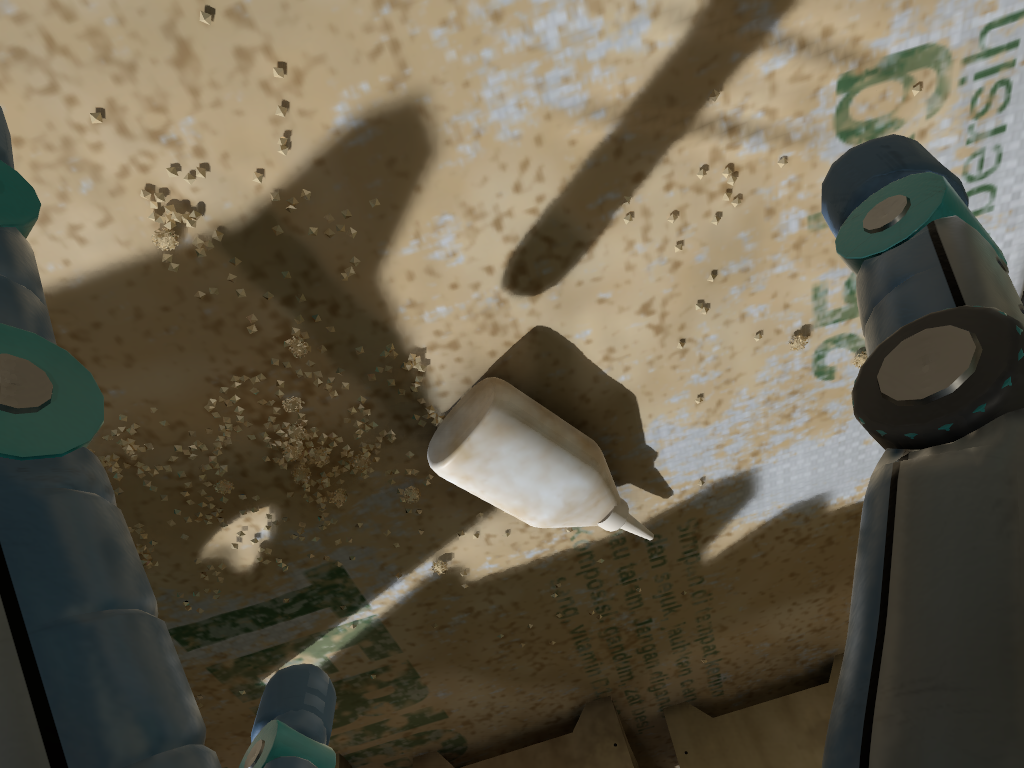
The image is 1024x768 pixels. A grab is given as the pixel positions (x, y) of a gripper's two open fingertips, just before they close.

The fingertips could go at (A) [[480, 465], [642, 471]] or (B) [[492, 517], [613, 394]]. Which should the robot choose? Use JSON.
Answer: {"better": "B", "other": "finger_hits_object"}

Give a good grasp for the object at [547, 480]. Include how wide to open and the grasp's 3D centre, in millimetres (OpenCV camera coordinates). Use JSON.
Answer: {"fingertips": [[507, 518], [624, 413]], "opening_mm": 53, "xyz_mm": [16, 27, 213]}

